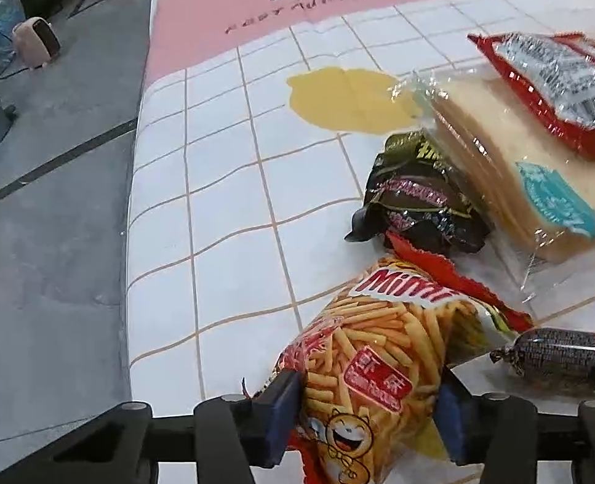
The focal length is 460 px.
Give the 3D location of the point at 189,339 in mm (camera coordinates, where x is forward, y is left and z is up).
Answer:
(211, 52, -45)

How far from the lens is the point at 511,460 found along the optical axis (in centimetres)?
6.8

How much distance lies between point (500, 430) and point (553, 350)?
79 mm

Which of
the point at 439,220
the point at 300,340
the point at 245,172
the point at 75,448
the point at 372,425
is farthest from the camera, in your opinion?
the point at 245,172

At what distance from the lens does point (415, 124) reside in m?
0.263

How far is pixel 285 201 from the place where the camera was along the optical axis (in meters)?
0.247

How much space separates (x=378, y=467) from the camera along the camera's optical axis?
0.117 meters

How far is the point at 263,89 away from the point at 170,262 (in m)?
0.149

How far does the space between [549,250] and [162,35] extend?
0.449 m

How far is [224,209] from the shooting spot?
0.257 metres

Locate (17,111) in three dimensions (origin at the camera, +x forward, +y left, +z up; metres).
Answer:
(1.488, 1.101, 0.510)

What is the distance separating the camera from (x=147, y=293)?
9.41 inches

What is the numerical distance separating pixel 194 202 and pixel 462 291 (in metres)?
0.179

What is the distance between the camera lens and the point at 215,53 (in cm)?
38.4

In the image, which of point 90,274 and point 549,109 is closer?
point 549,109

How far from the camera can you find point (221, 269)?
0.758 ft

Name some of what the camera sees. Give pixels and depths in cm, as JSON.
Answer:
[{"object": "checked cloth", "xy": [219, 203], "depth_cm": 26.1}, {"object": "dark wrapped snack", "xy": [419, 197], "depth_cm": 18.9}, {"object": "Mimi fries-snack bag", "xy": [386, 351], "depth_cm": 12.5}, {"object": "bagged bread slice", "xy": [527, 166], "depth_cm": 18.0}, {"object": "red packet", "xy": [570, 92], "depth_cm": 18.2}]

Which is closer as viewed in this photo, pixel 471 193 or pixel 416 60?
pixel 471 193
